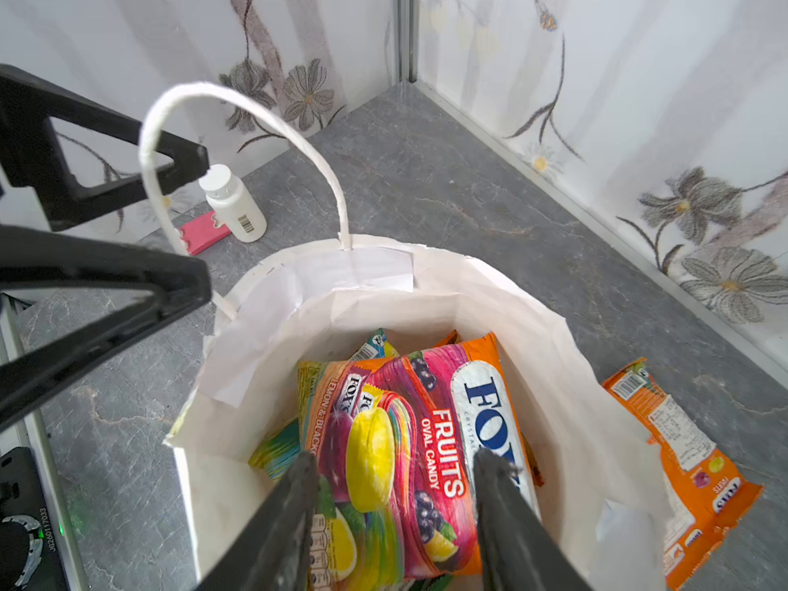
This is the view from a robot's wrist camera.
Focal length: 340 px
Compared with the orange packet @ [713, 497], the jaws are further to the left in the image.
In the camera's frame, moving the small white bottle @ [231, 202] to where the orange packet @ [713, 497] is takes 0.52 meters to the right, 0.29 meters down and 0.10 meters back.
